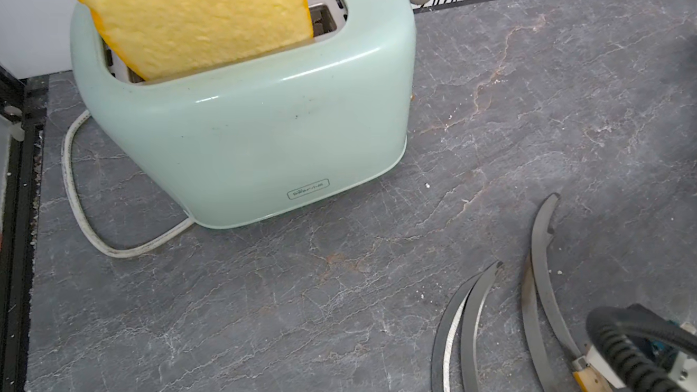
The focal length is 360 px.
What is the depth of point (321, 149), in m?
0.284
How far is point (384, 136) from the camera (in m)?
0.314
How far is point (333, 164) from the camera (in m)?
0.308
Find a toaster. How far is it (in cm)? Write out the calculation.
Position in the image: (255, 137)
Endpoints: (105, 132), (415, 36)
Size in the image = √((415 - 105)² + (132 - 36)²) = 325 px
Real size ≈ 20.4 cm
Depth = focal length × real size / size in the image = 360 × 20.4 / 325 = 22.6 cm
